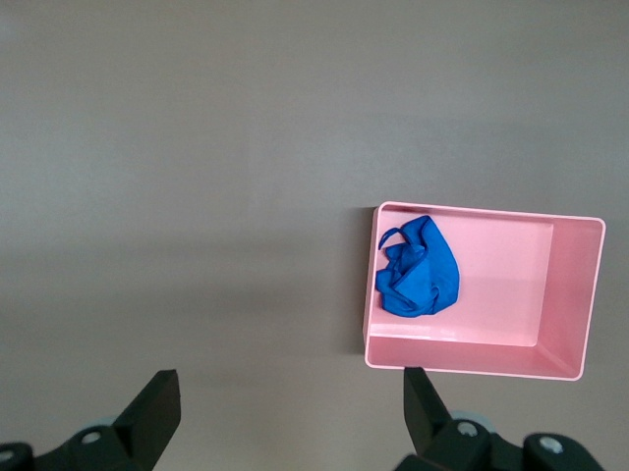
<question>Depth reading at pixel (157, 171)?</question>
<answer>0.616 m.</answer>
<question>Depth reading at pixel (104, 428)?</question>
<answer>0.109 m.</answer>
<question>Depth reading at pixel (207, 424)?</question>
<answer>0.669 m.</answer>
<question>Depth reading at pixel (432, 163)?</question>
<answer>0.616 m.</answer>
